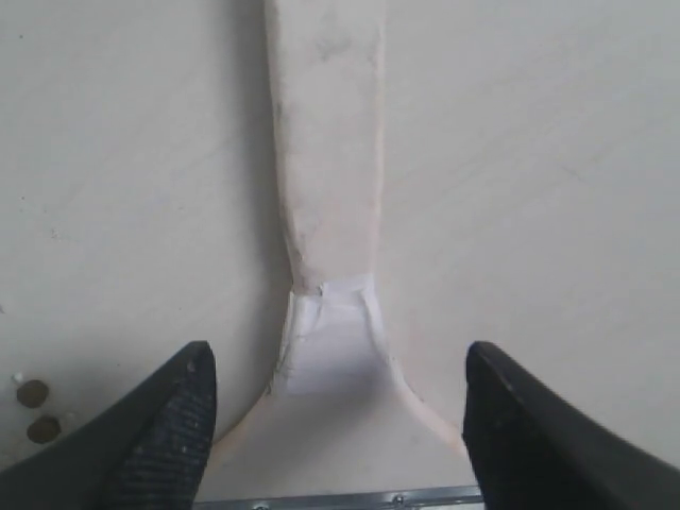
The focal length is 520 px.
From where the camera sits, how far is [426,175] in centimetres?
13.8

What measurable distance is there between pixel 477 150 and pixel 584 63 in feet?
0.11

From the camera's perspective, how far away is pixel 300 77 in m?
0.12

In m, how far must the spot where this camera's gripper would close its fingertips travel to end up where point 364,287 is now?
0.03

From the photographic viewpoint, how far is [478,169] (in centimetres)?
13.9

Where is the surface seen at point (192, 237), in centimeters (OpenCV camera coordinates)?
(-3.9, 0.1, 14.0)

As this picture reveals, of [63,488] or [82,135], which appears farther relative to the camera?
[82,135]

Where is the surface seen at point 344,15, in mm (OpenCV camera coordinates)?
(1, -47, 114)

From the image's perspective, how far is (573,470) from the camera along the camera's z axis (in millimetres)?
71

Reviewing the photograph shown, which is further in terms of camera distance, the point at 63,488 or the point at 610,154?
the point at 610,154

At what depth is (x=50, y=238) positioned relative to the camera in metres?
0.14

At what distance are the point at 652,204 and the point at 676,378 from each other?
59 millimetres

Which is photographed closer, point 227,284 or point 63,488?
point 63,488

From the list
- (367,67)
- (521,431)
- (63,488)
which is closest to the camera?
(63,488)

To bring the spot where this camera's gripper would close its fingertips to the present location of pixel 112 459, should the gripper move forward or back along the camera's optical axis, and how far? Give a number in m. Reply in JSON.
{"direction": "back", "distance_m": 0.048}

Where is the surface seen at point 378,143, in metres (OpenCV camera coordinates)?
(0.010, -0.022, 0.125)

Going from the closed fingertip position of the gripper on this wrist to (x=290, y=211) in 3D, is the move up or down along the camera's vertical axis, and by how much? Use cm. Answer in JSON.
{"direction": "up", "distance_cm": 3.9}

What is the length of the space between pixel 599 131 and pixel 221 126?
98 mm

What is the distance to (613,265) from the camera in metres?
0.15

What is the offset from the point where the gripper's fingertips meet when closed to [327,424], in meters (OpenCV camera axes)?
(-0.005, 0.020, 0.028)

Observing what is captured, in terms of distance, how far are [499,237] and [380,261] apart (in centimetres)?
3.4

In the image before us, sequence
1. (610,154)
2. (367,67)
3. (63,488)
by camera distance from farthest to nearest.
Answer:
(610,154), (367,67), (63,488)

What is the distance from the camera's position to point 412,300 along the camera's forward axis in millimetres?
149

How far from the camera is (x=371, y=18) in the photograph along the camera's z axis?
0.12 m

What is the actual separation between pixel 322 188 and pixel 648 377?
4.71 inches

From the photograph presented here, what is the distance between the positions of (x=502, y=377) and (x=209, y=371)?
2.33 inches

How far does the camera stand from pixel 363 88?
0.12 metres
